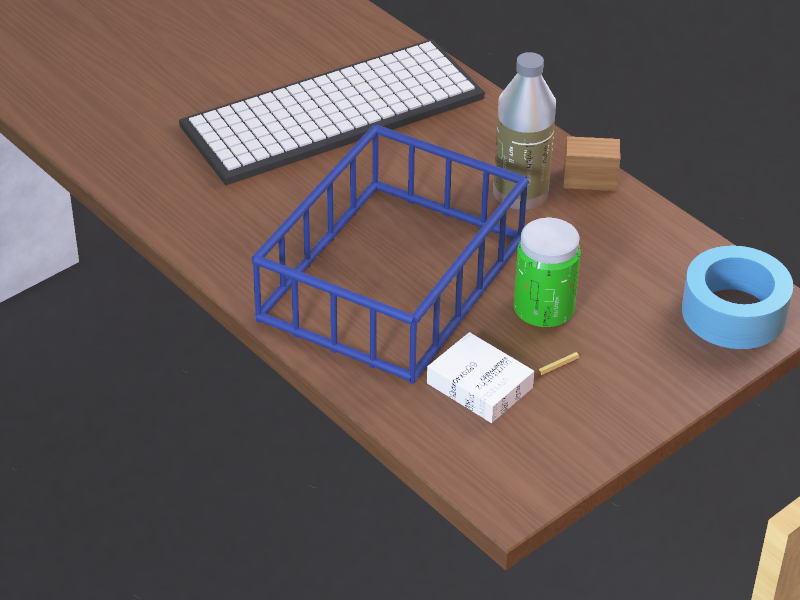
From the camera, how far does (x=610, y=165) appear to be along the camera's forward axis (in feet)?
7.375

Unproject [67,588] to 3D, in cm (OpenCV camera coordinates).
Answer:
(-46.7, 40.5, 269.5)

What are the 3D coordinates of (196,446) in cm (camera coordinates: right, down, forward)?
(-30.7, 22.1, 289.7)

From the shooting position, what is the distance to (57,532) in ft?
9.088

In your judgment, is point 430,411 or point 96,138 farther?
point 96,138

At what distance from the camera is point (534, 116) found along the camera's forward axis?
2157 millimetres

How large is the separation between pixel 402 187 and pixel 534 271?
0.289 meters

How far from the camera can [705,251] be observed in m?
2.124

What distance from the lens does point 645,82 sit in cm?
358.8

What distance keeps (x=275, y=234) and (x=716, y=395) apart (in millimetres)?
500

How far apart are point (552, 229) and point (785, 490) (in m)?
0.960

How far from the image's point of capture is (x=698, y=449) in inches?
114.38

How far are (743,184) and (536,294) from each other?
4.587 ft

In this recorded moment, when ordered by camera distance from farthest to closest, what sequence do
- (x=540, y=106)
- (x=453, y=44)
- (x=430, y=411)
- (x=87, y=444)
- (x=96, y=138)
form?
(x=453, y=44) → (x=87, y=444) → (x=96, y=138) → (x=540, y=106) → (x=430, y=411)

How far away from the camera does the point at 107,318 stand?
3.100 metres

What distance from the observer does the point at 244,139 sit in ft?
7.581

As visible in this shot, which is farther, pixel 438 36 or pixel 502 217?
pixel 438 36

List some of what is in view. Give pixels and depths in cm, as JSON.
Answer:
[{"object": "block", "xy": [591, 163], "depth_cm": 224.8}, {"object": "bottle", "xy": [525, 132], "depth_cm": 217.1}]
